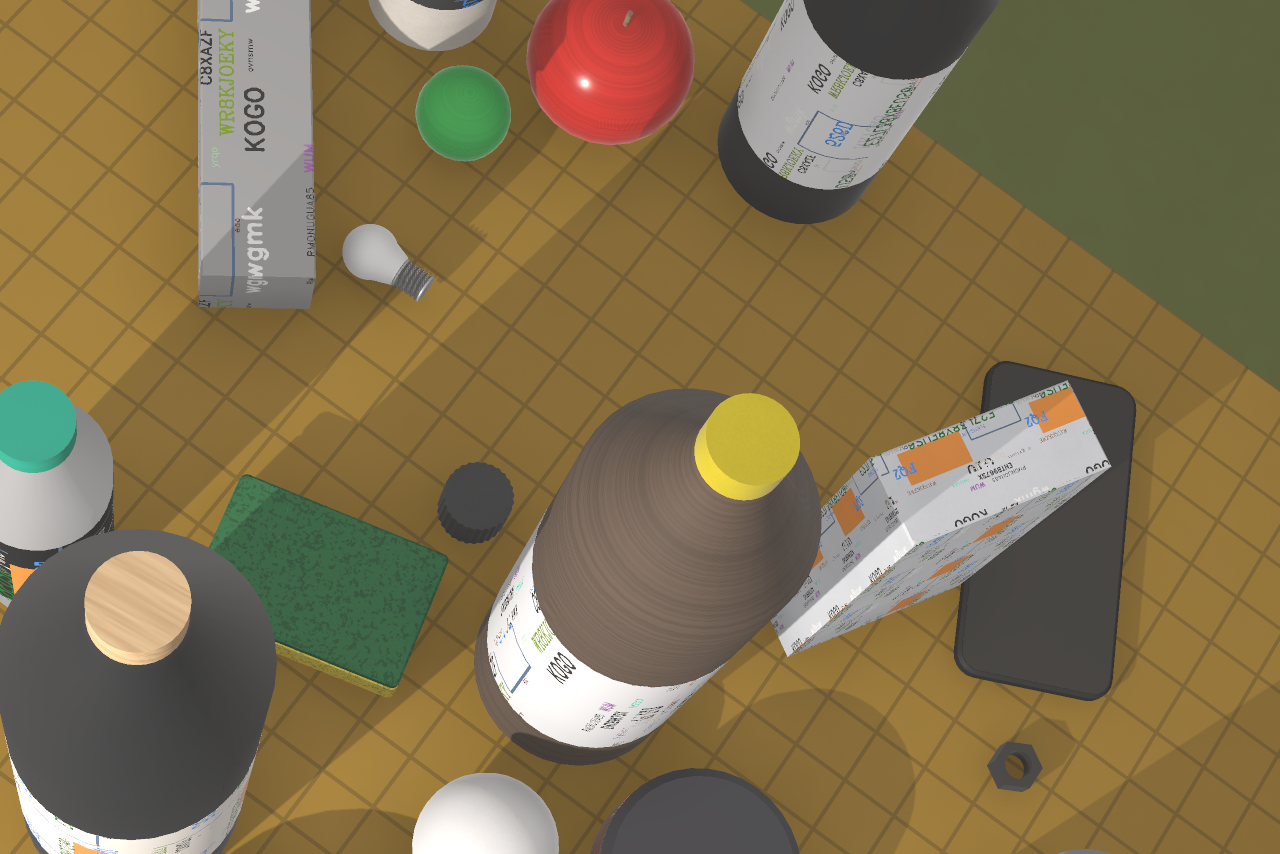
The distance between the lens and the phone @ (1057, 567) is 1080 mm.
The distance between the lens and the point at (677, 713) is 1031 mm.
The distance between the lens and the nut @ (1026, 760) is 1051 mm.
